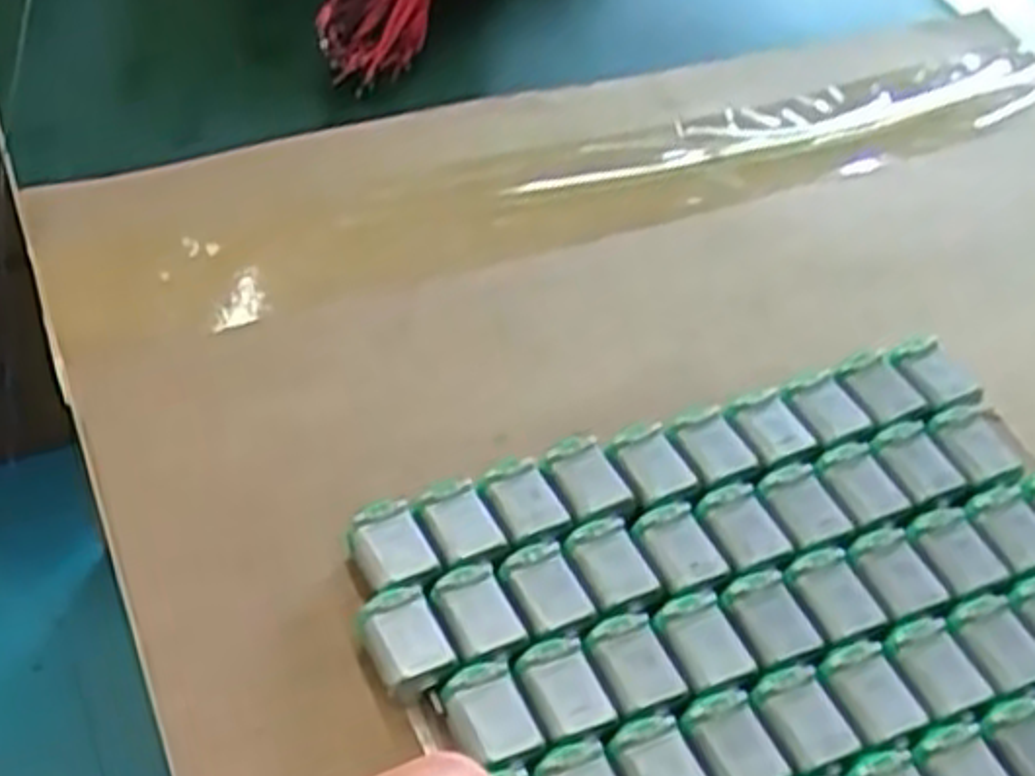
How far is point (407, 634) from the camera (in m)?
0.327
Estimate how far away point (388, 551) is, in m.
0.344
